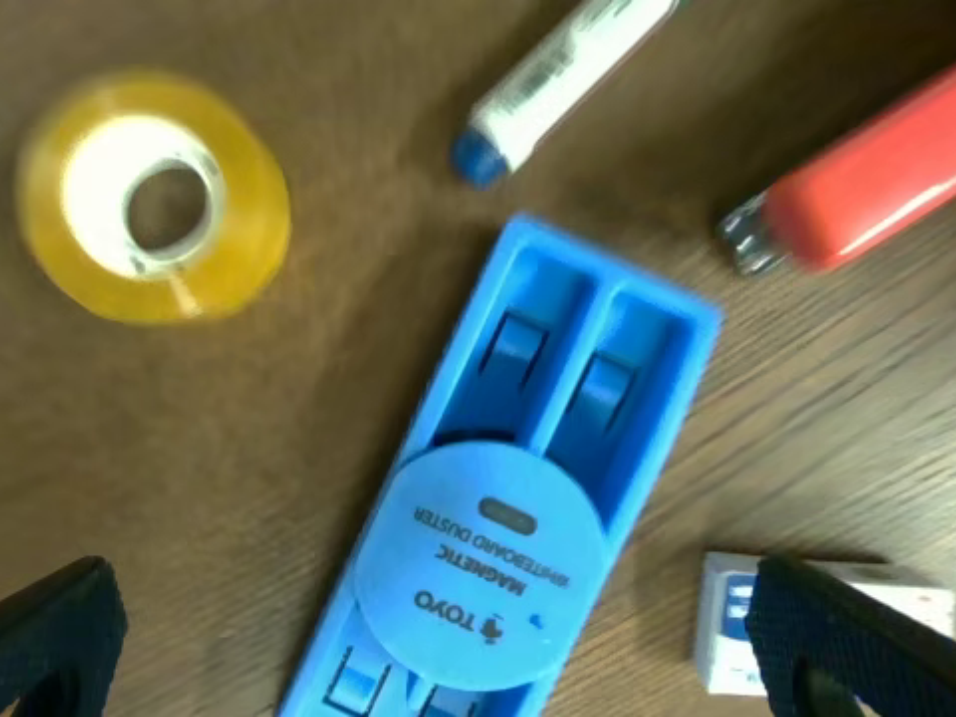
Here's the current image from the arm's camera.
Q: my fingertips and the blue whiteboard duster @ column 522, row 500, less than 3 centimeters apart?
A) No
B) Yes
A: A
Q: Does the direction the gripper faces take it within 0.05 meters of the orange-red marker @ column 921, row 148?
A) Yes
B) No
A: B
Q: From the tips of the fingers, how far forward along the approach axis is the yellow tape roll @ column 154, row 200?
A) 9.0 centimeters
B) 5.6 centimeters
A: A
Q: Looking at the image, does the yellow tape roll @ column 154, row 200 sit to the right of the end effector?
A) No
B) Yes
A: A
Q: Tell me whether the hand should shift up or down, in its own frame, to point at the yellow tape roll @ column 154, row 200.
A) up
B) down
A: A
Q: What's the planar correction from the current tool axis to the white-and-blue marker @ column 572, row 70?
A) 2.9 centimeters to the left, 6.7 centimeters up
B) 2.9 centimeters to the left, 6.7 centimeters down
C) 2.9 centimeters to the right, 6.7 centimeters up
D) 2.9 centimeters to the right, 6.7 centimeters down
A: C
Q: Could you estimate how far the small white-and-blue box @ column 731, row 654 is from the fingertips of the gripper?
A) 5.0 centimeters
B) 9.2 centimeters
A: B
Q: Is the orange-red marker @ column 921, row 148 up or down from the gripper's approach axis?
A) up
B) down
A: A
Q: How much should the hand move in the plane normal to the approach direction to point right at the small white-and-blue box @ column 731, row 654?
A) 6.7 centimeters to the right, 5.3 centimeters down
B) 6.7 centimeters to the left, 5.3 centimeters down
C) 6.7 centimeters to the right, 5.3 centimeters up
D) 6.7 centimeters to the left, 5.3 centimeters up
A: A
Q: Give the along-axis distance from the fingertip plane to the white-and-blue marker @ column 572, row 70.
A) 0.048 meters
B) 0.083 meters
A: B
